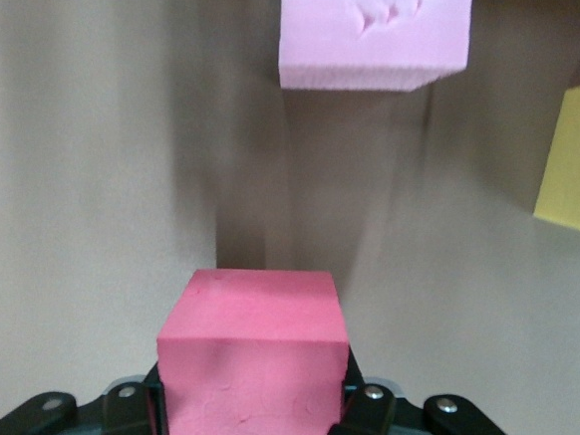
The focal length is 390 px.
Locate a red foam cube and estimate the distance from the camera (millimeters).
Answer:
(253, 363), 116 millimeters

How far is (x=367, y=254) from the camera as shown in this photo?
0.639ft

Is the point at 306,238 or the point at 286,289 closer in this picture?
the point at 286,289

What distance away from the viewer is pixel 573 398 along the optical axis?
211 millimetres

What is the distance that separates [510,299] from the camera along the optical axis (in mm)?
200

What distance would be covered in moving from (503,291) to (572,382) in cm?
6.9

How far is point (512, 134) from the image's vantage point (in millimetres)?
183

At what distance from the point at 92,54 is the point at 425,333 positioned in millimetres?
214

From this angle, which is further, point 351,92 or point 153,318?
point 153,318

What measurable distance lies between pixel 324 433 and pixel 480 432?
4.9 centimetres

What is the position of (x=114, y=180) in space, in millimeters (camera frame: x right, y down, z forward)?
(-86, -18, 187)

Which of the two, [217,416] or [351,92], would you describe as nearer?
[217,416]

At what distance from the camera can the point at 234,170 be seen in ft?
0.612

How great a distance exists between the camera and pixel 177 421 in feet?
0.393

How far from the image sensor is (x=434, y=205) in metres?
0.190

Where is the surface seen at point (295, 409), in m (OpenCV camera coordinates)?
(0.002, 0.060, 0.120)

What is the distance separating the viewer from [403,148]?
0.184m
